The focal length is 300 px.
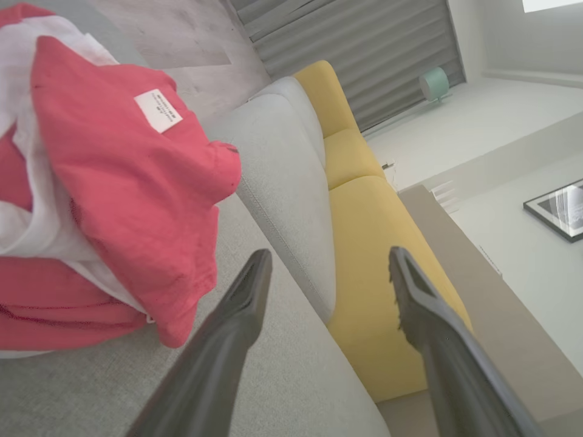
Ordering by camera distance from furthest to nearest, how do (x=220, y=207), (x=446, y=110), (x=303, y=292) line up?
(x=446, y=110), (x=303, y=292), (x=220, y=207)

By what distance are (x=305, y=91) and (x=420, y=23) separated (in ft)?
5.653

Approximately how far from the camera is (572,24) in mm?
1961

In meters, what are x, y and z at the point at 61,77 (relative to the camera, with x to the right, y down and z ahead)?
(-0.119, -0.073, 0.166)

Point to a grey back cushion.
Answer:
(297, 181)

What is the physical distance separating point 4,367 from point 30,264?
53mm

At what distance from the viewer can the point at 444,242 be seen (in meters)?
1.372

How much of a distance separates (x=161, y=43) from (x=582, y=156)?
98.55 inches

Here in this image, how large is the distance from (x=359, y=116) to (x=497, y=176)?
209.2 cm

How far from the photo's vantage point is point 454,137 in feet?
7.411

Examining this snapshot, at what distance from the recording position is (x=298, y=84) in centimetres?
256.6

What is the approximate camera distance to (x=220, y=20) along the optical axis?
243.5 centimetres

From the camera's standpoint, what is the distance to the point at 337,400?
17.20 inches

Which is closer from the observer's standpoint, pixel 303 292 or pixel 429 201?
pixel 303 292

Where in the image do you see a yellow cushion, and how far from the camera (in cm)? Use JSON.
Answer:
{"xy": [364, 230], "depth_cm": 118.9}

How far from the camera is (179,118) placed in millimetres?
231

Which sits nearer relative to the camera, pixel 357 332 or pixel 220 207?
pixel 220 207

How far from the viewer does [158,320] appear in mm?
182

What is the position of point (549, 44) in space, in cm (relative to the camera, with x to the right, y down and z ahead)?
(219.4, -150.3, 226.3)
